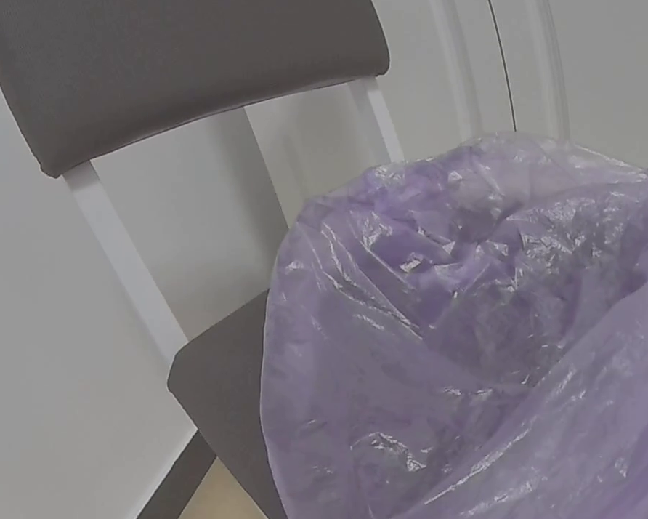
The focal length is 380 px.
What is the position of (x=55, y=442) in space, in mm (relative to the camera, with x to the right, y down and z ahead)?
(-395, 250, 419)

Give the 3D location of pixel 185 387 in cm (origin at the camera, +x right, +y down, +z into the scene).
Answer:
(-10.3, 9.3, 25.6)

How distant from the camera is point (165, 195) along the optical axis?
28.25 inches

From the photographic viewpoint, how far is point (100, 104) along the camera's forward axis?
250 millimetres

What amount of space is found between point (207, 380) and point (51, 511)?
1.423 feet

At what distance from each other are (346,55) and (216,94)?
0.163m

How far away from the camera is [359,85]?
45.0 cm

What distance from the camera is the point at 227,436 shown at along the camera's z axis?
191 millimetres

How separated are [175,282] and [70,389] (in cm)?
30.5

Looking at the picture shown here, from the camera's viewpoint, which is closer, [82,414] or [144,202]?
[82,414]

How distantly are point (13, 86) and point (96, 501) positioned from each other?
0.583 meters

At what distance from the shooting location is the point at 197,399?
0.237 meters

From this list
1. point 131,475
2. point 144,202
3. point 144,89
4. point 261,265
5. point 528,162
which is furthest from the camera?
point 261,265

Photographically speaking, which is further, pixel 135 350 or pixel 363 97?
pixel 135 350

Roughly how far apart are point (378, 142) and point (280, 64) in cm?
16.3

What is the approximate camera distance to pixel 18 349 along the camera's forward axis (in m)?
0.410

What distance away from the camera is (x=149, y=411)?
0.595 metres

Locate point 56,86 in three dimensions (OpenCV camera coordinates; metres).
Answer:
(-0.182, -0.137, 0.229)

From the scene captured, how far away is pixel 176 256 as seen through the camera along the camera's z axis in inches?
28.54

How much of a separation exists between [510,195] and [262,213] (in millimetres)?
745

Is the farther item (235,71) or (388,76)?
(388,76)

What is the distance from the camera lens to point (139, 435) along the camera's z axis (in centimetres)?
56.1

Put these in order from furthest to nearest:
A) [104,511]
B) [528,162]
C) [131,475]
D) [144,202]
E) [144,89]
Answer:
[144,202], [131,475], [104,511], [528,162], [144,89]
